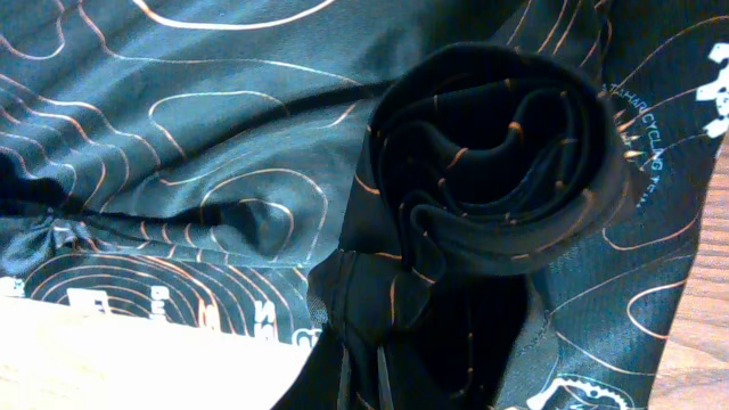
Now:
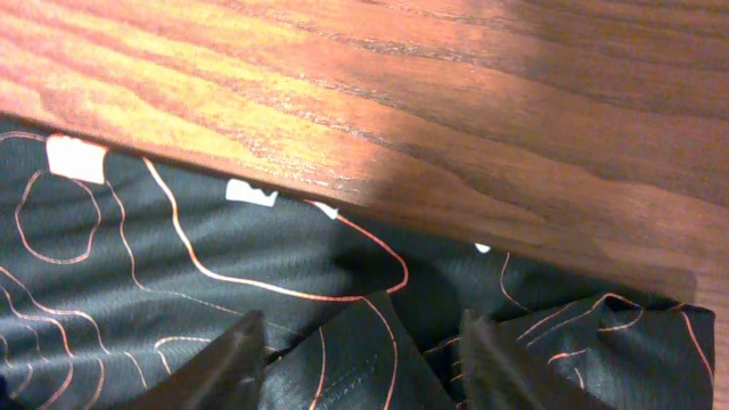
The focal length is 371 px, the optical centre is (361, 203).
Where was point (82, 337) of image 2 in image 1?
[94, 125]
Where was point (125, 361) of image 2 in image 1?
[135, 139]
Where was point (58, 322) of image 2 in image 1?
[70, 118]
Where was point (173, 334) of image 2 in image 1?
[162, 100]
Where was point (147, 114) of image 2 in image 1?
out of view
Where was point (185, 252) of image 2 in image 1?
[140, 10]
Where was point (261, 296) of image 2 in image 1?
[221, 37]
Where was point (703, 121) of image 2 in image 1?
out of view
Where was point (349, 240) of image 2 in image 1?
out of view
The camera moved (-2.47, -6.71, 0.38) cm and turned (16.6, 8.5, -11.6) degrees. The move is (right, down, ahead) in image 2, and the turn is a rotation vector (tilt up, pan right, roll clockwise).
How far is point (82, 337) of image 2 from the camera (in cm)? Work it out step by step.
Same point in image 1: (94, 125)
Lens distortion: small
Without the rotation = (94, 125) rotated by (-16.6, -8.5, 11.6) degrees = (27, 168)
Disparity in y = 168 − 337 = -169 px
Pixels from centre = 168 − 203 = -35 px
Depth = (focal length × move down − pixels from centre × move ahead) ÷ disparity = (371 × (-6.71) − (-35) × 0.38) ÷ (-169) = (-2489.41 − (-13.3)) ÷ (-169) = -2476.11 ÷ (-169) = 14.7 cm
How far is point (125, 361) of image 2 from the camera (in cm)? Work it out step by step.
Same point in image 1: (135, 139)
Lens distortion: small
Without the rotation = (135, 139) rotated by (-16.6, -8.5, 11.6) degrees = (68, 192)
Disparity in y = 192 − 361 = -169 px
Pixels from centre = 192 − 203 = -11 px
Depth = (focal length × move down − pixels from centre × move ahead) ÷ disparity = (371 × (-6.71) − (-11) × 0.38) ÷ (-169) = (-2489.41 − (-4.18)) ÷ (-169) = -2485.23 ÷ (-169) = 14.7 cm
